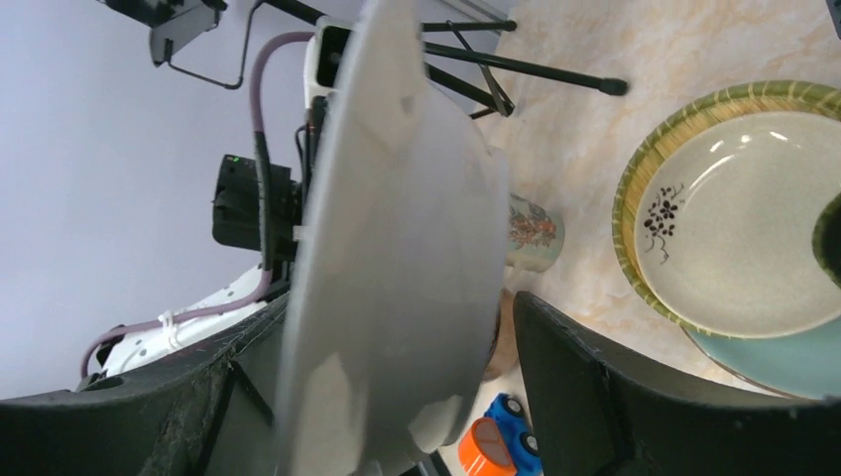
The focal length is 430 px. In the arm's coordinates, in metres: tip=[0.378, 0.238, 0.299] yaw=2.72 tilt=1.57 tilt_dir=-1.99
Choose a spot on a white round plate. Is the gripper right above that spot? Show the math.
White round plate: at (740, 192)
Going straight down, the gripper lands at: (814, 423)
Error right in the picture ≈ 0.047 m (measured in the arm's xy plane; from this camera angle, the point appears left of the landing spot)
Error up in the picture ≈ 0.139 m
Picture right, in the arm's axes = (cos(yaw), sin(yaw)) = (cos(2.72), sin(2.72)) = (-0.912, 0.409)
Picture up, in the arm's axes = (-sin(yaw), cos(yaw)) = (-0.409, -0.912)
Move = error right × picture right + error up × picture up = 0.047 × (-0.912, 0.409) + 0.139 × (-0.409, -0.912) = (-0.100, -0.108) m
Target = tip + move = (0.378, 0.238) + (-0.100, -0.108) = (0.278, 0.130) m
Distance to move = √((-0.100)² + (-0.108)²) = 0.147 m
Lined up (within 0.02 m)? 0.147 ≥ 0.02, so no
